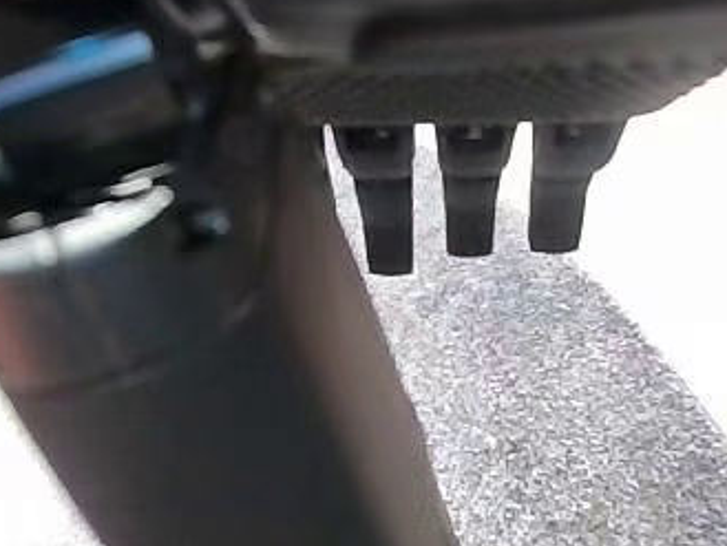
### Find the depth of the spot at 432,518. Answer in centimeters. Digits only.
9.7

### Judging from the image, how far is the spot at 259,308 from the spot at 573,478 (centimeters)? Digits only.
45.4

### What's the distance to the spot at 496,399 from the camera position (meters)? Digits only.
0.547

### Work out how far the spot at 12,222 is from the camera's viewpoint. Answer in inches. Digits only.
2.5

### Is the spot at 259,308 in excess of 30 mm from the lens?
yes

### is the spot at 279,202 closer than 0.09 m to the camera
yes

